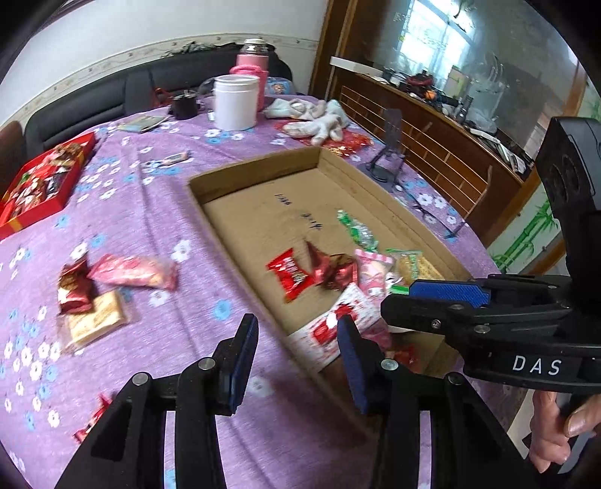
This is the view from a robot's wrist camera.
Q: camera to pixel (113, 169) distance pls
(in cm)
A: 27.8 centimetres.
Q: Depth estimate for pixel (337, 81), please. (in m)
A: 1.112 metres.
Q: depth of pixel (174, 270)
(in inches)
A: 7.8 inches.
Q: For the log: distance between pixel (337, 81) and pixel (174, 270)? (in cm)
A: 149.2 centimetres.
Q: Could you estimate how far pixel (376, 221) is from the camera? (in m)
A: 0.289 metres.
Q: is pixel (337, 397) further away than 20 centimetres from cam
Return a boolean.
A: False
